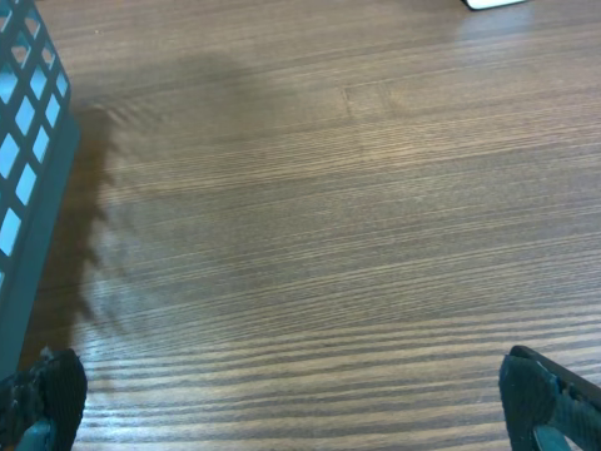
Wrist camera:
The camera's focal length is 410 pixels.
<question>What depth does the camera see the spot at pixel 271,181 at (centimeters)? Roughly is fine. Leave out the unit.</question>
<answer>30</answer>
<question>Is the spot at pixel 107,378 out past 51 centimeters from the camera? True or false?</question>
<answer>False.</answer>
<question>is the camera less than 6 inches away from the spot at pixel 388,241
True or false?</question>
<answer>False.</answer>
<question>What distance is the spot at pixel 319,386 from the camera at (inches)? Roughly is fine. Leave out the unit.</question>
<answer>8</answer>
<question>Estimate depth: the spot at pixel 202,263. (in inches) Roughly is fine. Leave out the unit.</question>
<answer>10</answer>
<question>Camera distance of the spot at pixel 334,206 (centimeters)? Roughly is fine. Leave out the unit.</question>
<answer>28</answer>
